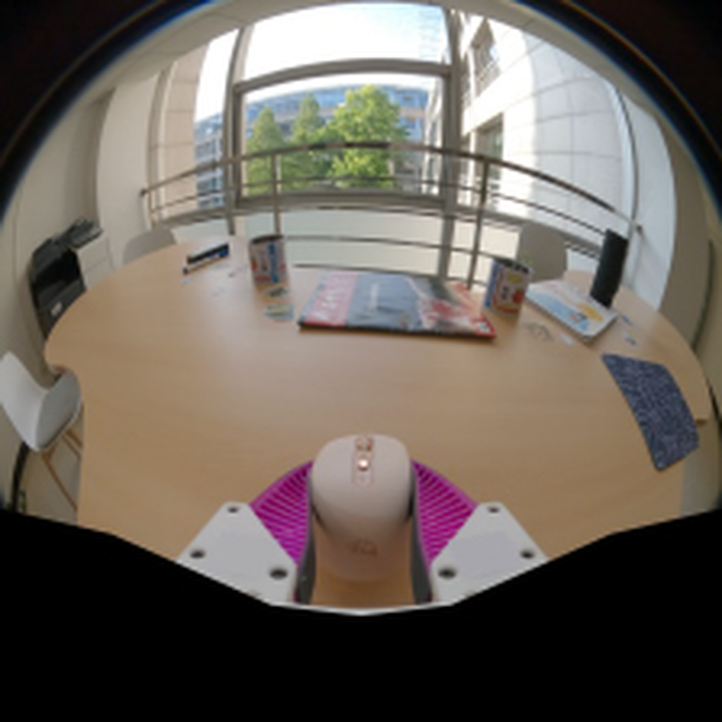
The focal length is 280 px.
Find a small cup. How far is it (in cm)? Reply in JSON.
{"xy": [510, 278], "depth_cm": 39.2}
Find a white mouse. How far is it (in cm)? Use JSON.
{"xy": [362, 488], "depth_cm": 11.0}
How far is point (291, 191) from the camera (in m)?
1.615
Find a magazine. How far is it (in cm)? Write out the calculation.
Position in the image: (343, 298)
Edges: (312, 296), (483, 309)
Span in pixels = sqrt((483 - 312)**2 + (309 - 296)**2) = 171 px
Real span ~ 28.2 cm
Depth = focal length * real span / span in pixels = 280 * 28.2 / 171 = 46.2 cm
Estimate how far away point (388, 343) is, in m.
0.362
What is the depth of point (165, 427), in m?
0.239
